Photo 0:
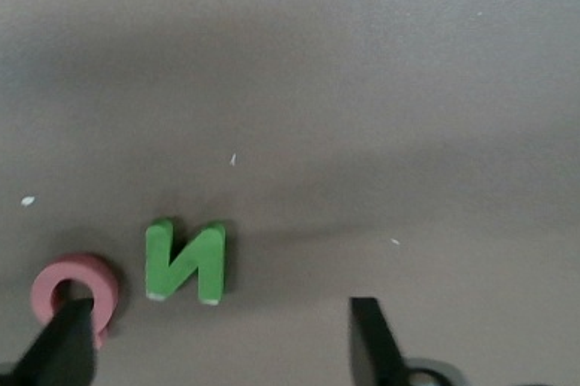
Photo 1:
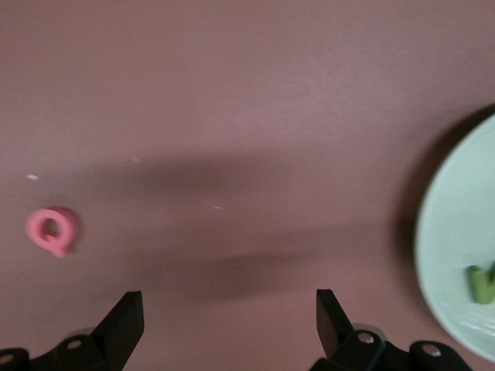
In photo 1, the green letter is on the right.
